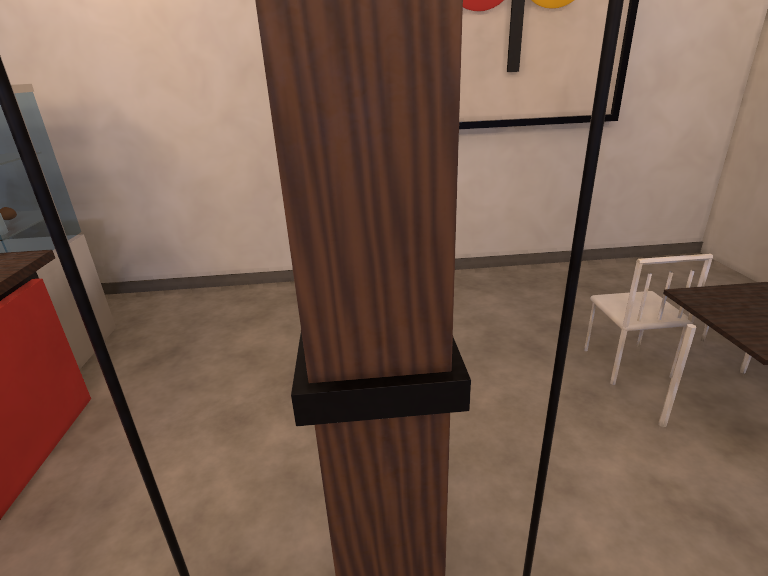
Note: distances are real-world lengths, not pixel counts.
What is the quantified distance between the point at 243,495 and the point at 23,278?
174.5 centimetres

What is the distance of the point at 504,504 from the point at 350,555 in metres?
1.079

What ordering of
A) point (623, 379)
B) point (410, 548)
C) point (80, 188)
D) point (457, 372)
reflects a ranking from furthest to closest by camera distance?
1. point (80, 188)
2. point (623, 379)
3. point (410, 548)
4. point (457, 372)

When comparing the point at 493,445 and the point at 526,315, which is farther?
the point at 526,315

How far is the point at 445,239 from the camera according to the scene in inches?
39.25

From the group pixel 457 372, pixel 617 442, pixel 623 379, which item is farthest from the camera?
pixel 623 379

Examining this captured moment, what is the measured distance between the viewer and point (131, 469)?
2.524m

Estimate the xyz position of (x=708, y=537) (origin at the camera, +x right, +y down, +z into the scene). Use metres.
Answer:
(1.448, 1.113, 2.039)

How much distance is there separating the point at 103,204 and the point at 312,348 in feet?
13.232

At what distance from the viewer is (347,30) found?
80.9cm

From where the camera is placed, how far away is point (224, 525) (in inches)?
86.20

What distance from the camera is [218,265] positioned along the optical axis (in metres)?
4.546

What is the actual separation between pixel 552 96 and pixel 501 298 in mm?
1830

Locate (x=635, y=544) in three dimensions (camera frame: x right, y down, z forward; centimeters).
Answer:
(111.4, 113.6, 202.3)

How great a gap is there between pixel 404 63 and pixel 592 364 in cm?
292.8

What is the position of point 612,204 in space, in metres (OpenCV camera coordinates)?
(2.305, -0.842, 4.609)

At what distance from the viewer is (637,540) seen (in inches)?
80.29

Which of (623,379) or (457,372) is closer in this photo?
(457,372)

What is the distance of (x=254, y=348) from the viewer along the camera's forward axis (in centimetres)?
357.1

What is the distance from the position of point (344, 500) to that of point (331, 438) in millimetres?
241

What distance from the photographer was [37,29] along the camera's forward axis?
357.5cm

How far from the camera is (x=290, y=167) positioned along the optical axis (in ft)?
2.964

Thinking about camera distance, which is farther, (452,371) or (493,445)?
(493,445)
